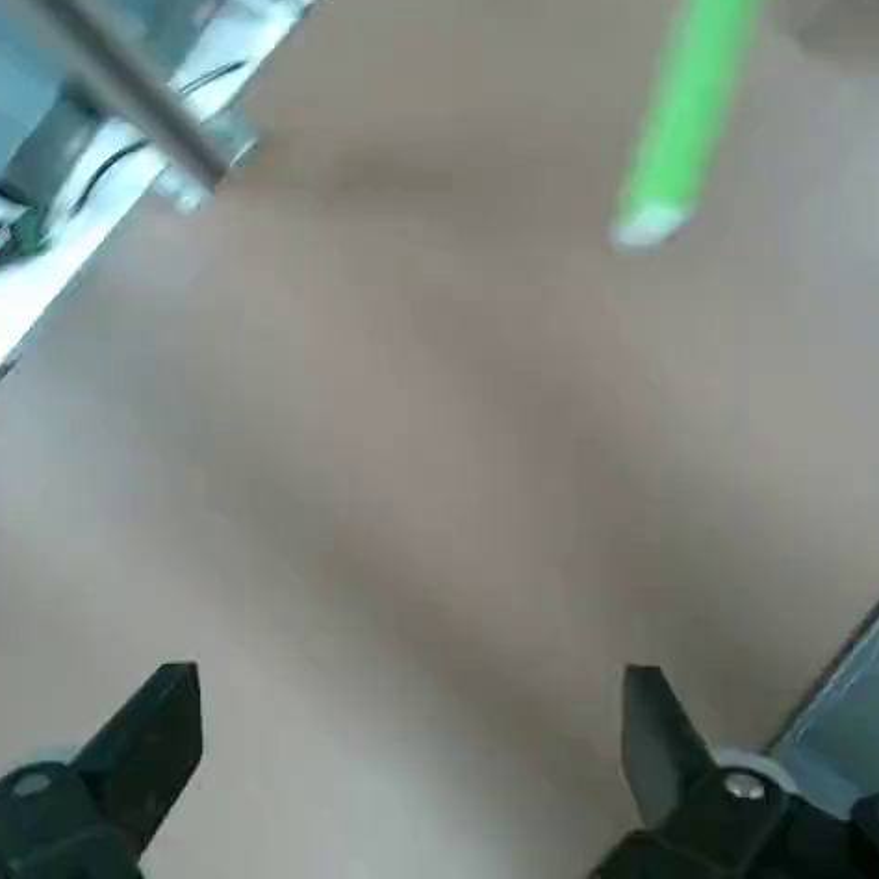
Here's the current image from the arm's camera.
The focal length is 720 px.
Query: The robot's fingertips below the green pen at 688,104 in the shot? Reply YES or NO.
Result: YES.
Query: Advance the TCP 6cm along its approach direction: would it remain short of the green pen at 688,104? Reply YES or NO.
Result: YES.
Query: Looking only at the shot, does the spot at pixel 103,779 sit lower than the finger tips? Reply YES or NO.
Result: YES.
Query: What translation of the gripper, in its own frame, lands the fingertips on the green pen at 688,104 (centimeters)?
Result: Right: 8cm, up: 15cm, forward: 9cm.
